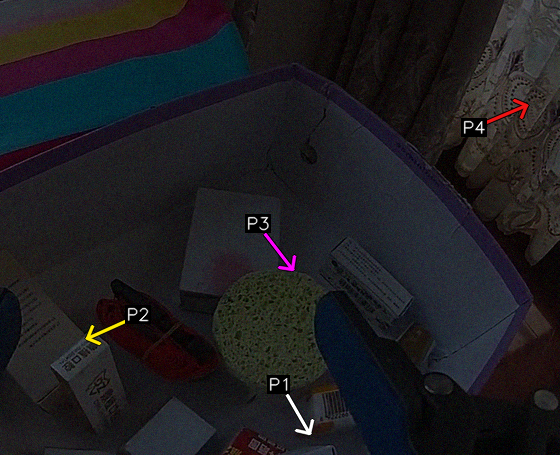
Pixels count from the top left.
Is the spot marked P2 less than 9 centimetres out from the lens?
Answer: no
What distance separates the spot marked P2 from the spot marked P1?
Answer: 15.0 centimetres
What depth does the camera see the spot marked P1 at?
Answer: 24.7 centimetres
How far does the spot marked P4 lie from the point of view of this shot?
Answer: 77.9 centimetres
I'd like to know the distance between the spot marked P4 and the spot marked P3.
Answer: 74.1 centimetres
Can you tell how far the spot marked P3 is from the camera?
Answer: 34.0 centimetres
